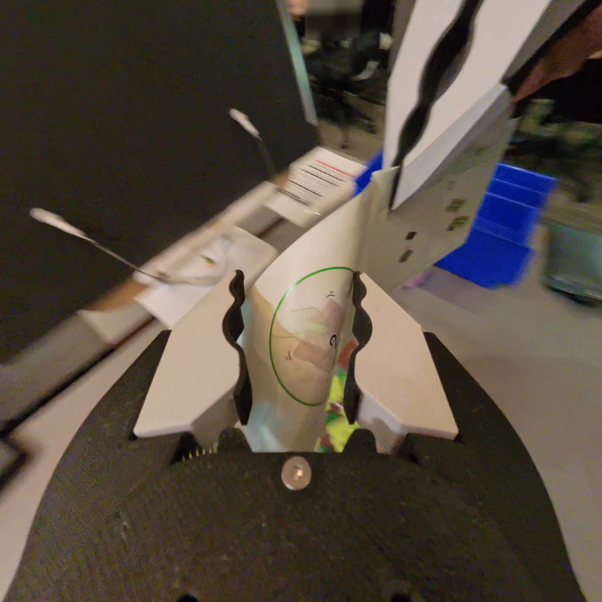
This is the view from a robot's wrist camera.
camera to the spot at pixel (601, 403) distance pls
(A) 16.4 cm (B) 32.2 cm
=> B
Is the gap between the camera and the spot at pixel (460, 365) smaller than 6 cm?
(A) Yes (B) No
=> B
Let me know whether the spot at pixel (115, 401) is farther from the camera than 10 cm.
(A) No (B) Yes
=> A
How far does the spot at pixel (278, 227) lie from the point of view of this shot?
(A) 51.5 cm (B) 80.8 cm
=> A
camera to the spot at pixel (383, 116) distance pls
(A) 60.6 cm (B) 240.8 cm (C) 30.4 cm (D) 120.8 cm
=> B
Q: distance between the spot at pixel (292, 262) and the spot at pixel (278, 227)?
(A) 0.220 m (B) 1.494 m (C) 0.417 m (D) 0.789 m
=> C
